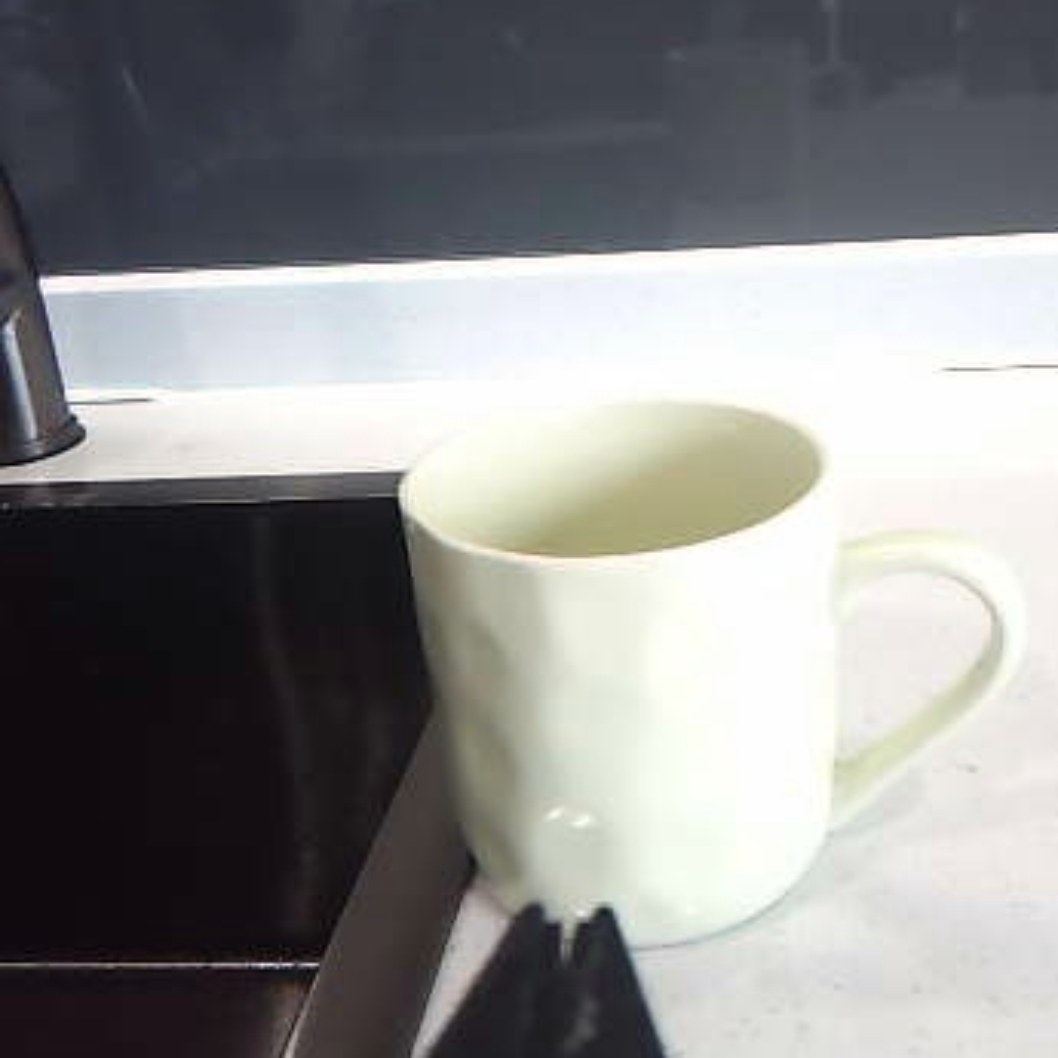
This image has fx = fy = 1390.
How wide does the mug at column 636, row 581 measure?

11.9 centimetres

